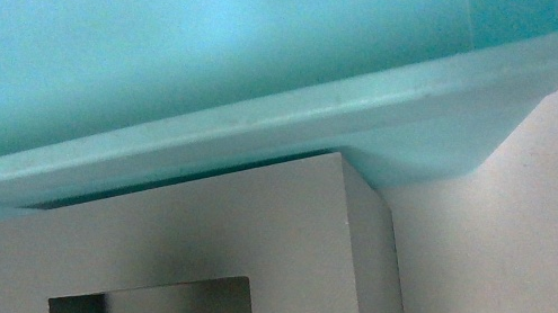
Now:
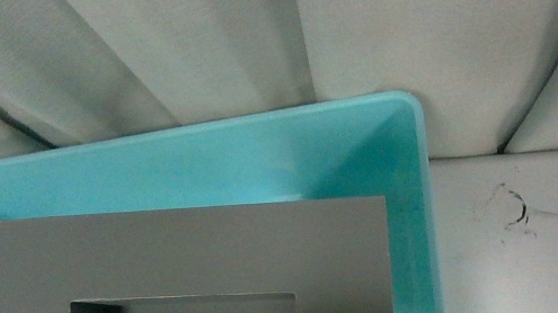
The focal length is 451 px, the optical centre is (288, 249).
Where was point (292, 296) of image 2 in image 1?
moved
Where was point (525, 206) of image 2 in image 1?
out of view
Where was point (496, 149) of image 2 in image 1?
out of view
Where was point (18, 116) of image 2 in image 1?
out of view
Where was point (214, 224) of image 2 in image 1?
moved
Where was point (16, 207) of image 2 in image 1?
out of view
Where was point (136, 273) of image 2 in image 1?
moved
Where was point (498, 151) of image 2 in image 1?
out of view
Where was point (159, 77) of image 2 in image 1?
out of view
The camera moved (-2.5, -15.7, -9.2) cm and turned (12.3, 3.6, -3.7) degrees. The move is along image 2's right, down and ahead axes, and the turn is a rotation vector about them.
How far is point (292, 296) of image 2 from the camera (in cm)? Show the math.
In image 1: it moved, so can't triangulate
Depth ≈ 9.6 cm
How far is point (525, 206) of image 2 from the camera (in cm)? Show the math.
In image 1: out of view, so can't triangulate
Depth ≈ 28.4 cm
